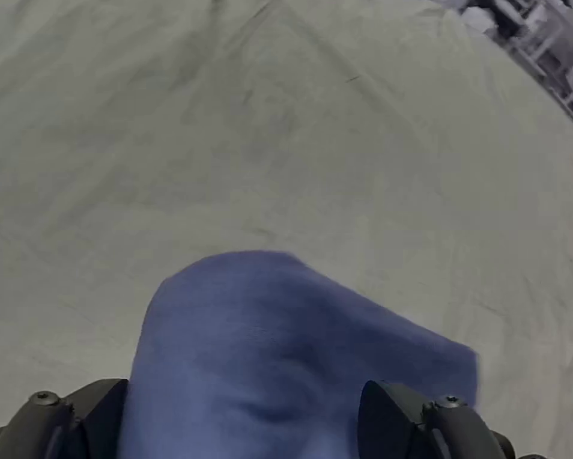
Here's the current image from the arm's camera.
| camera range to the spot at column 191, row 190 (cm) | 22.9 |
| distance camera to the spot at column 101, row 224 (cm) | 20.2 |
| 3D dist the spot at column 191, row 190 to the spot at column 123, row 83 (cm) | 12.1 |
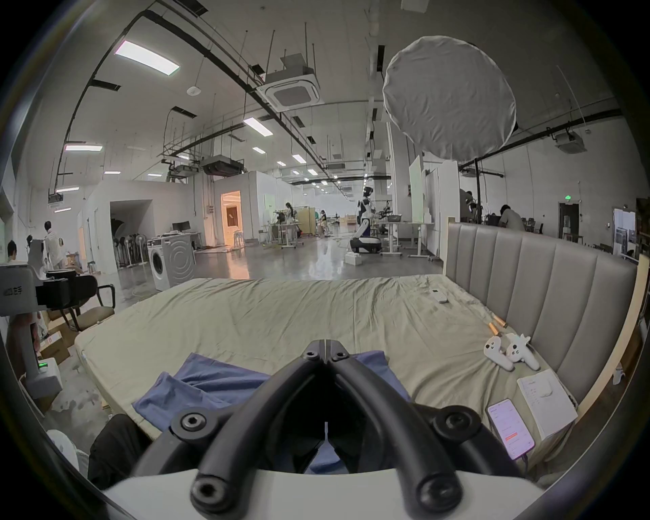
| camera range to the spot at column 430, row 170 (cm) | 352.0 |
| distance camera to the spot at column 242, row 266 (cm) | 398.3 |
| 3D dist the spot at column 430, row 170 to the spot at column 458, row 283 (cm) | 368.6 |
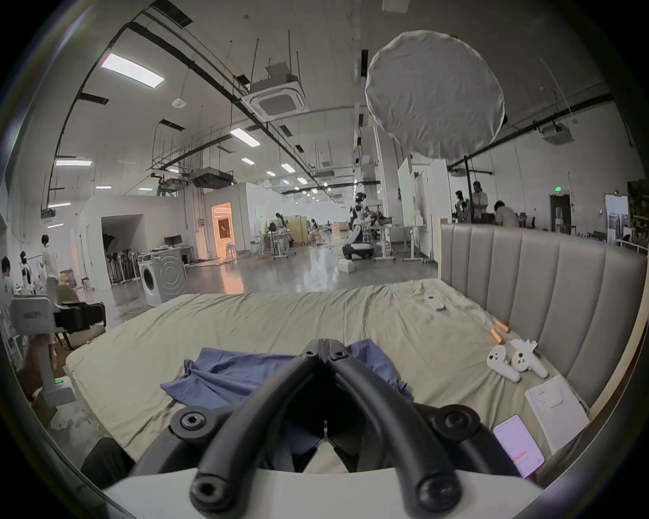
| camera range to the spot at column 319, row 128 (cm) | 644.0 |
| distance camera to the spot at column 336, row 174 (cm) | 756.4 |
| 3D dist the spot at column 411, row 215 to the spot at column 437, row 154 (cm) | 289.9 |
